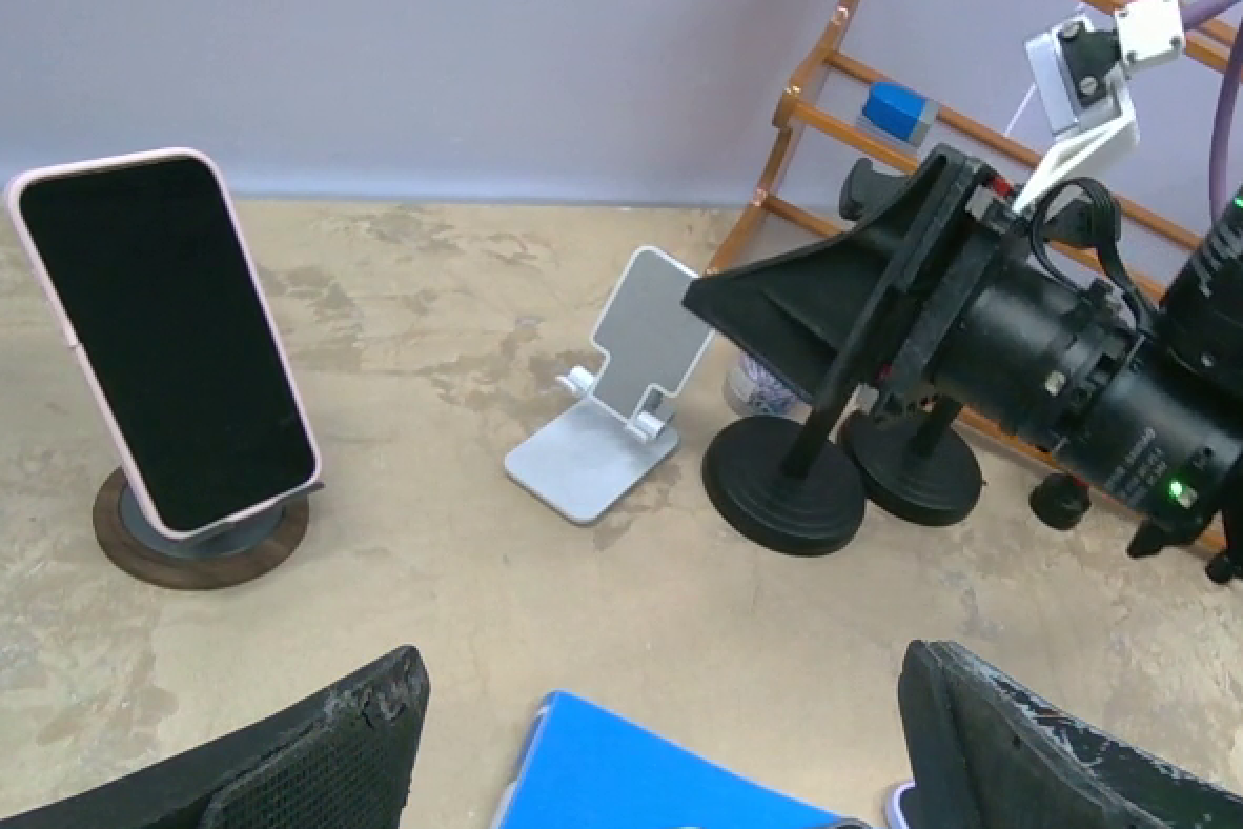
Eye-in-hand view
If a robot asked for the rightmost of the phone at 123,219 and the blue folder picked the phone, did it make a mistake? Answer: Yes
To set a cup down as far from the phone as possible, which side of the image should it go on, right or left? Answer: Right
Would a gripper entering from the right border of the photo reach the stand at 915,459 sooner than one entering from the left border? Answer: Yes
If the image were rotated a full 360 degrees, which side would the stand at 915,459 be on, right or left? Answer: Right
